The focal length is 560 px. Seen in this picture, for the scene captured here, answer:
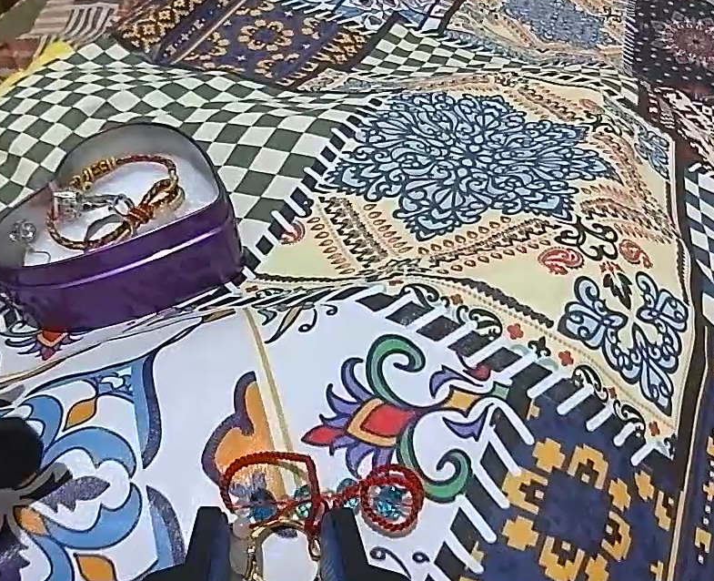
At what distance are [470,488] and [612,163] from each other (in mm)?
182

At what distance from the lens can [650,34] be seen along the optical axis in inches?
20.25

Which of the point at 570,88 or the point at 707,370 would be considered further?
the point at 570,88

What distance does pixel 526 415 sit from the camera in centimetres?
14.7

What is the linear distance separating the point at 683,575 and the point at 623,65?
487mm

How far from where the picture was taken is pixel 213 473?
124 mm

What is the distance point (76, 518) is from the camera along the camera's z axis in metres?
0.111

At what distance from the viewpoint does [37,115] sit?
285 mm

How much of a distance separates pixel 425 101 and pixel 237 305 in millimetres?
168

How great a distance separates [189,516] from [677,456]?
147 millimetres

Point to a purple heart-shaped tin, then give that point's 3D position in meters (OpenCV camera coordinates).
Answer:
(121, 289), at (-0.082, -0.002, 0.186)

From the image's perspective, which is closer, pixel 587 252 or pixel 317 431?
pixel 317 431

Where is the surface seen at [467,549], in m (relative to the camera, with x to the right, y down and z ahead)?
(0.027, 0.057, 0.117)

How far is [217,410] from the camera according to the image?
0.446ft

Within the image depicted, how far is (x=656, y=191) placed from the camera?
0.261 metres

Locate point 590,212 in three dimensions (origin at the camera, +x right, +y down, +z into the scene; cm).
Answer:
(9.1, -3.3, 20.5)

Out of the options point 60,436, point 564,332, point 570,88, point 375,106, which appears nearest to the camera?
point 60,436

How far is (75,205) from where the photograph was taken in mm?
210
